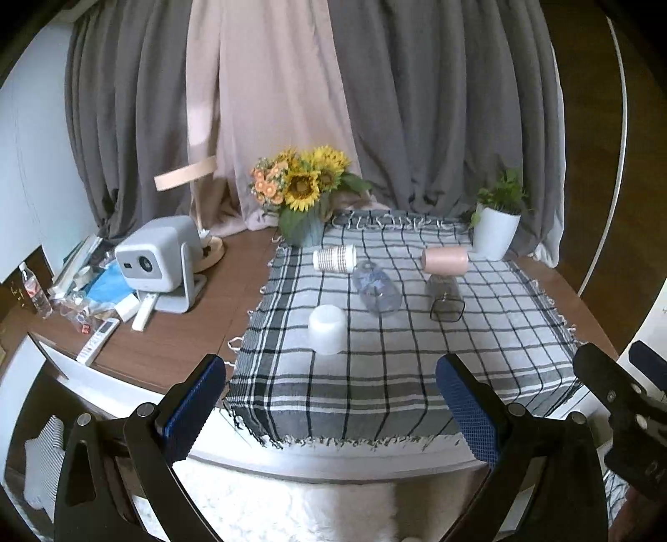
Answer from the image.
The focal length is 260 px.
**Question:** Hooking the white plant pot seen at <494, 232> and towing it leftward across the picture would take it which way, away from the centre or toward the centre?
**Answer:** toward the centre

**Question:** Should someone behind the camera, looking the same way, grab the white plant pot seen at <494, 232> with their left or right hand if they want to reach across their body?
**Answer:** left

